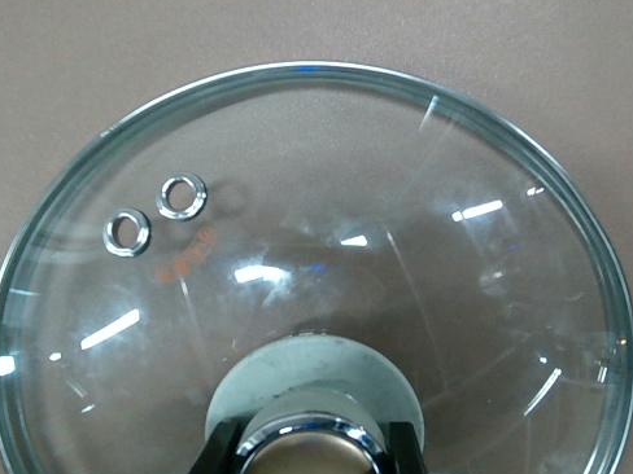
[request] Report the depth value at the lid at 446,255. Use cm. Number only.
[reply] 18.5
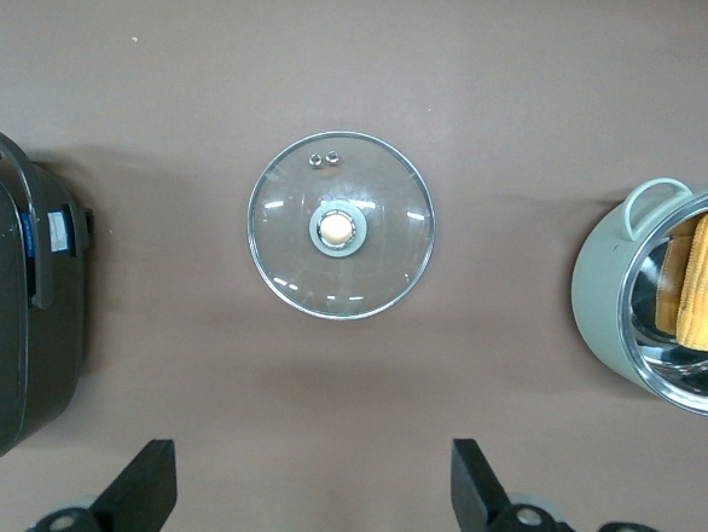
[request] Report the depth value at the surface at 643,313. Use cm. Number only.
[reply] 55.5
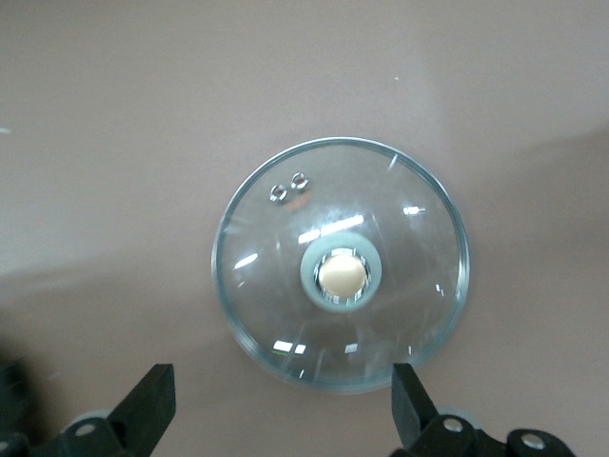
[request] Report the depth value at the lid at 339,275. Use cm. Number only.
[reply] 31.3
